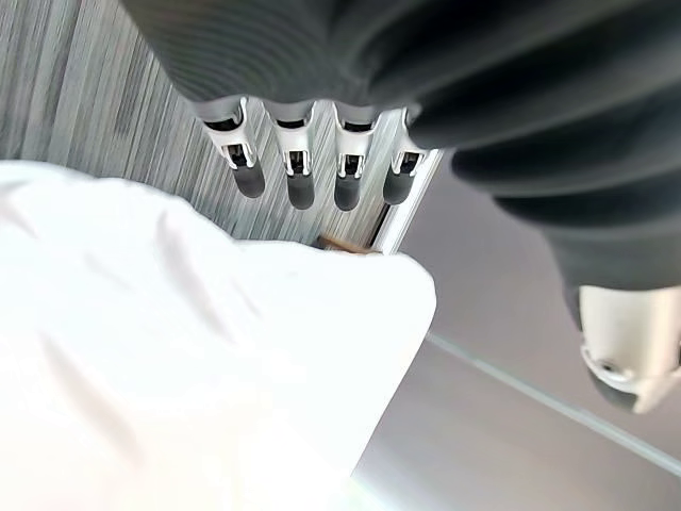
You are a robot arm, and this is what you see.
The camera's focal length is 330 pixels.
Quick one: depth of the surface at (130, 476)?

22 cm

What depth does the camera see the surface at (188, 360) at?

28 cm

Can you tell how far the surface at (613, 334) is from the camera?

13 cm

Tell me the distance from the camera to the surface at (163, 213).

38 cm

